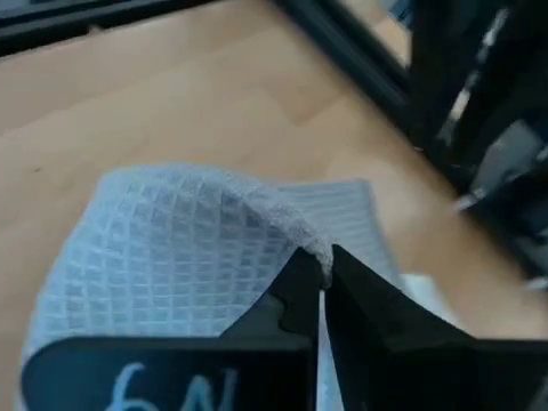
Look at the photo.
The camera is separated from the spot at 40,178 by 0.193 metres.
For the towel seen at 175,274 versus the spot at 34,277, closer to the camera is the towel seen at 175,274.
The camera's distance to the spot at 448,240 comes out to 0.326 metres.
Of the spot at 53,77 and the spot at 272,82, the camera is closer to the spot at 53,77.
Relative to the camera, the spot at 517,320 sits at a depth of 0.318 metres.
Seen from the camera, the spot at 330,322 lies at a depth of 0.090 metres.
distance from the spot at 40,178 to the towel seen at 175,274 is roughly 0.110 metres
